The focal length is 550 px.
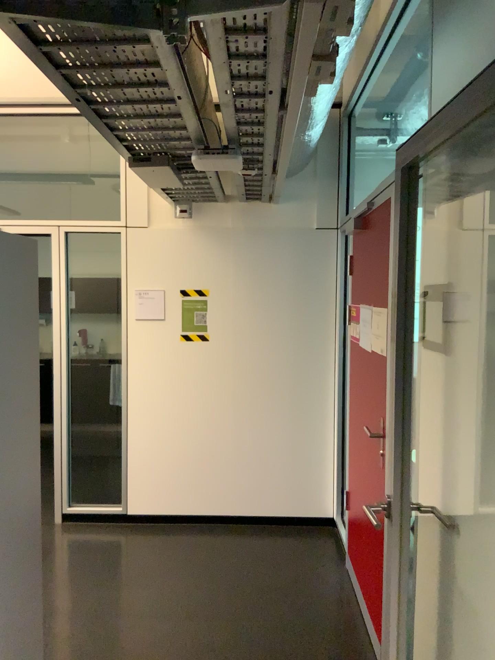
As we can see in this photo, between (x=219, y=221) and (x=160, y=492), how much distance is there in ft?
6.52

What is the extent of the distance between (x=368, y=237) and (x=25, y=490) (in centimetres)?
193

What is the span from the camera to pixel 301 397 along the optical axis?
3.95 m

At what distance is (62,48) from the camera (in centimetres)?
149

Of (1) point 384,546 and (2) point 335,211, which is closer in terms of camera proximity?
(1) point 384,546

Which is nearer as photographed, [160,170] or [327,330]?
[160,170]

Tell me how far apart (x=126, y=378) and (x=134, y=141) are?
205cm

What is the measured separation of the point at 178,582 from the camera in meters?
3.17

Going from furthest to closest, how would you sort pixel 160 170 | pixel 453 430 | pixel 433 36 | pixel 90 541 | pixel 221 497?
pixel 221 497 > pixel 90 541 > pixel 160 170 > pixel 433 36 > pixel 453 430

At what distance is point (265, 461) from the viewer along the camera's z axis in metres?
3.97

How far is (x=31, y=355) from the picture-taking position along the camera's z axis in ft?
7.02

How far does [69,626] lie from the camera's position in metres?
2.75

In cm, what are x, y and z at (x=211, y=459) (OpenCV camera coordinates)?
(-25, 98, 398)

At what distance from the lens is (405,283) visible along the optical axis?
1.58 m

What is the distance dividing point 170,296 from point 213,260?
0.40m

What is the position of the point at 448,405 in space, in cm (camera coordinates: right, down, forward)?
(58, 24, 160)

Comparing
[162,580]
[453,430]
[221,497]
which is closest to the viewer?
[453,430]

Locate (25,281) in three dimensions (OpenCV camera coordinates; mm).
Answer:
(-841, -159, 2109)

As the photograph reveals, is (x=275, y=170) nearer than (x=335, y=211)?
Yes

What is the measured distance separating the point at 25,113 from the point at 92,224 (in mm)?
958

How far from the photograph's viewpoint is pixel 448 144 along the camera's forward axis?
1.52m

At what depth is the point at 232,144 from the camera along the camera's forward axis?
95.0 inches

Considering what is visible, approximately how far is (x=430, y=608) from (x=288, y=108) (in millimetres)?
1689
